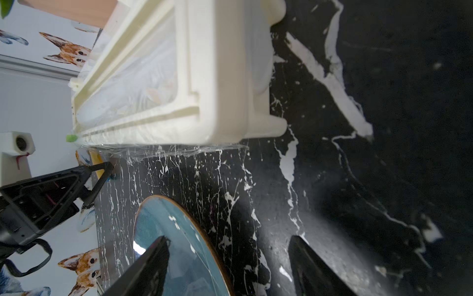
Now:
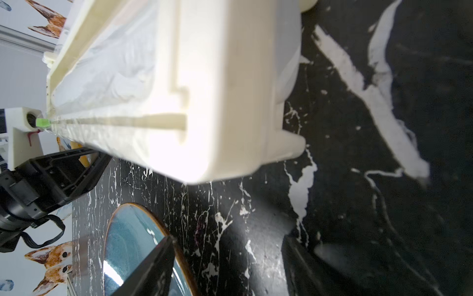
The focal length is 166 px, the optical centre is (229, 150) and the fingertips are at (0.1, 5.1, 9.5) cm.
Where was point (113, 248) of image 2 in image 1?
[141, 239]
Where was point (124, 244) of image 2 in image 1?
[149, 234]
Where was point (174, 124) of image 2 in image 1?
[192, 112]
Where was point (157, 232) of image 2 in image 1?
[179, 216]
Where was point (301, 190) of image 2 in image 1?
[288, 161]
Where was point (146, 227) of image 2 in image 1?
[169, 213]
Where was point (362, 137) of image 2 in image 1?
[327, 113]
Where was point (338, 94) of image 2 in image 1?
[307, 83]
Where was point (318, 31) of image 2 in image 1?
[288, 37]
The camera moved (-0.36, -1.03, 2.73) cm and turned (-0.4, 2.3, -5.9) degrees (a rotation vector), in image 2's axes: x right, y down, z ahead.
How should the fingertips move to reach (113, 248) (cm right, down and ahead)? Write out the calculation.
Same point in image 1: (141, 239)
Lens distortion: small
Without the rotation = (141, 239) rotated by (0.4, -2.3, 5.9) degrees = (124, 230)
Shift in y = 230 - 248 = -18 px
Pixels from centre = 230 - 150 = 80 px
Depth = (focal length · move down - pixels from centre · move ahead) / shift = (166 · (-1.03) - 80 · 2.73) / (-18) = (-170.98 - 218.4) / (-18) = -389.38 / (-18) = 21.6 cm
Right of the camera ≈ -15.0 cm
Down from the camera ≈ 11.9 cm
From the fingertips = (right, down, depth) - fingertips = (-15.0, 11.9, 21.6) - (0.1, 5.1, 9.5) = (-15.1, 6.8, 12.1) cm
Between the fingers? no
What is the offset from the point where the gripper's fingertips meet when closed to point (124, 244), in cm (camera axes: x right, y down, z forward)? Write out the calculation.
Same point in image 1: (149, 234)
Lens distortion: small
Without the rotation = (149, 234) rotated by (0.4, -2.3, 5.9) degrees = (133, 225)
Shift in y = 225 - 244 = -19 px
Pixels from centre = 225 - 150 = 75 px
Depth = (focal length · move down - pixels from centre · move ahead) / shift = (166 · (-1.03) - 75 · 2.73) / (-19) = (-170.98 - 204.75) / (-19) = -375.73 / (-19) = 19.8 cm
Right of the camera ≈ -12.5 cm
Down from the camera ≈ 10.5 cm
From the fingertips = (right, down, depth) - fingertips = (-12.5, 10.5, 19.8) - (0.1, 5.1, 9.5) = (-12.6, 5.4, 10.3) cm
Between the fingers? no
